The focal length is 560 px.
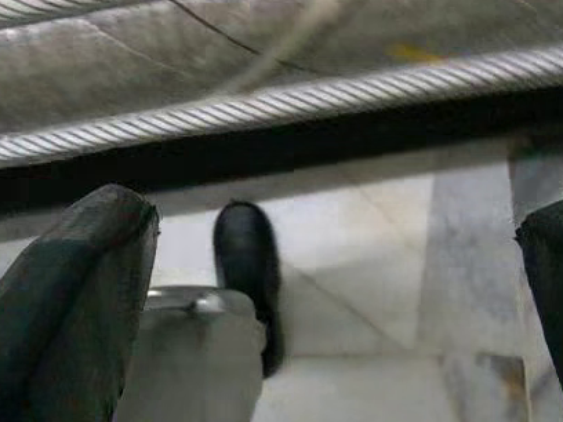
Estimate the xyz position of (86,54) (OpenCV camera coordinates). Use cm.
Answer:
(-7.9, -6.3, 22.1)

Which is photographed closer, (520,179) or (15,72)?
(15,72)

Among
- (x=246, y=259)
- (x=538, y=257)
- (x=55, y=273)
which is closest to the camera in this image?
(x=55, y=273)

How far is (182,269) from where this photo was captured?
2.131ft

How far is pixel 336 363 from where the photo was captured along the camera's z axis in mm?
653

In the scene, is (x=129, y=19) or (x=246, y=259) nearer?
(x=129, y=19)

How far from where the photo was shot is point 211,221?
2.120ft

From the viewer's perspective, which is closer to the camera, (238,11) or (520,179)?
(238,11)

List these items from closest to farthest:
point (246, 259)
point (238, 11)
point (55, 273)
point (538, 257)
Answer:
point (55, 273), point (538, 257), point (238, 11), point (246, 259)

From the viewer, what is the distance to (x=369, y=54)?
236mm

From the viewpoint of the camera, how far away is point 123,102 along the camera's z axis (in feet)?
0.813

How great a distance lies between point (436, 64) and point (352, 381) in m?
0.486

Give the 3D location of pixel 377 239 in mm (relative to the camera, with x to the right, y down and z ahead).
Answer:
(111, 33, 639)

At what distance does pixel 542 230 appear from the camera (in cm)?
9.3

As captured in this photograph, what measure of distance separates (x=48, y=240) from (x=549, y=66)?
247 mm

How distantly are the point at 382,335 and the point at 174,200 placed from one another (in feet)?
0.958

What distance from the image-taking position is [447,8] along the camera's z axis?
0.215 metres

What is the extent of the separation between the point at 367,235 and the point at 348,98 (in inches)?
15.58

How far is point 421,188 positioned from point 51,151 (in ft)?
1.485

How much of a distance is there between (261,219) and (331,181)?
9.3 cm

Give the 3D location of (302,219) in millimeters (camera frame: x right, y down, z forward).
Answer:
(25, 11, 642)

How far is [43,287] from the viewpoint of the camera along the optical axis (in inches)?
2.61

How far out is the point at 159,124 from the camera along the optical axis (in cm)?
26.3
